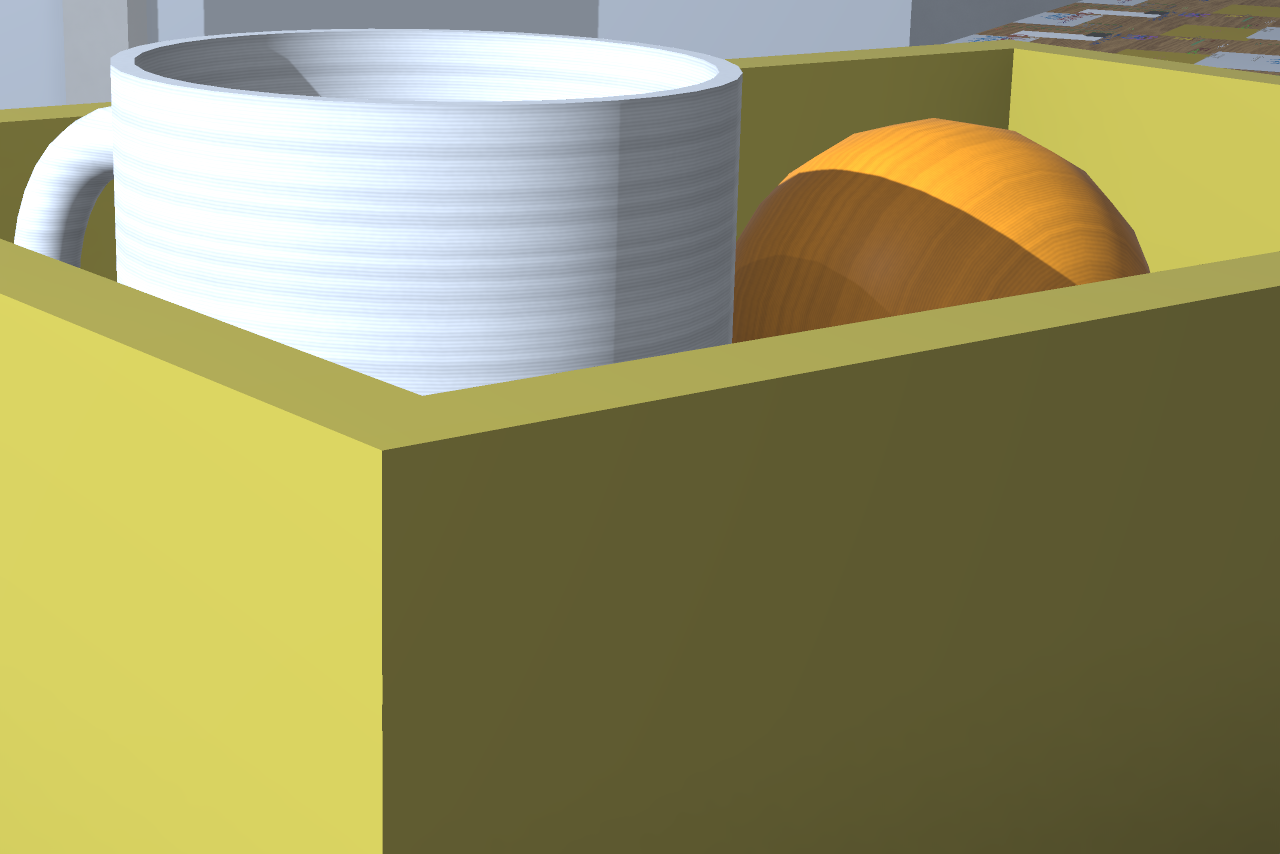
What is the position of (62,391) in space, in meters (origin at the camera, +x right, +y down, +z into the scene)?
(-0.059, -0.004, 0.244)

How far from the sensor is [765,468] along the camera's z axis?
0.227 metres

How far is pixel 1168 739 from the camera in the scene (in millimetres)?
281

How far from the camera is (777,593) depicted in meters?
0.232

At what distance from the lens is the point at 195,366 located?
22.4cm

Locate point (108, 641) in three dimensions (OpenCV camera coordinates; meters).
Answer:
(-0.055, 0.022, 0.244)

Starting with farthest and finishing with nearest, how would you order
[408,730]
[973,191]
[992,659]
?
[973,191], [992,659], [408,730]

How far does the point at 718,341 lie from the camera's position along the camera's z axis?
306 mm

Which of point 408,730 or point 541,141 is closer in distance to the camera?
point 408,730

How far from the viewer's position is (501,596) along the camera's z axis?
210mm

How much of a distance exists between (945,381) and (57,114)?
0.626 ft

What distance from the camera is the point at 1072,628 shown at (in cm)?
26.4

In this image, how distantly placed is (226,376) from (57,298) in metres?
0.039

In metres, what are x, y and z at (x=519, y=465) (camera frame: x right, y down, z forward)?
(-0.011, 0.003, 0.208)

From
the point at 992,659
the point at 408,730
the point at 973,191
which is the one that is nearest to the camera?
the point at 408,730

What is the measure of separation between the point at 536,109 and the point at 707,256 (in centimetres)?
3.5

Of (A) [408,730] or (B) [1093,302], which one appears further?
(B) [1093,302]

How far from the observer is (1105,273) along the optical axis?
0.367m

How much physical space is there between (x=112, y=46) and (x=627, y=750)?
3.500 meters

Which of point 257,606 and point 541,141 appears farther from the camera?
point 541,141

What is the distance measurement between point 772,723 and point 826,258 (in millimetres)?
139

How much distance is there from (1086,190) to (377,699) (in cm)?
20.2

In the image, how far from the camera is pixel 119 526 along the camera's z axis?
23.8 cm
